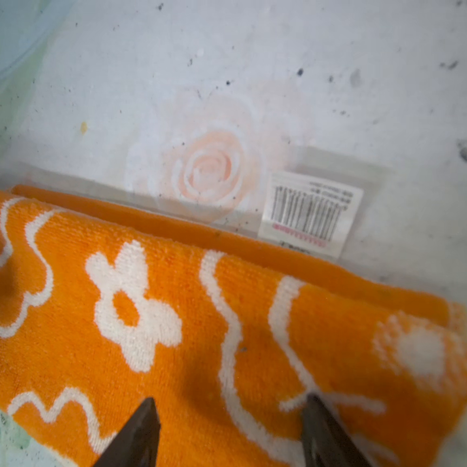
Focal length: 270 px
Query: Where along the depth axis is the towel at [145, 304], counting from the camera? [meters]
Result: 0.109 meters
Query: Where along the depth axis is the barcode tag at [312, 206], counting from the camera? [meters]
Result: 0.098 meters
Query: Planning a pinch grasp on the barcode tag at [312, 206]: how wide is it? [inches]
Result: 1.3 inches
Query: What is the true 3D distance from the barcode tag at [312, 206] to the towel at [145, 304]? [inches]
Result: 2.9 inches
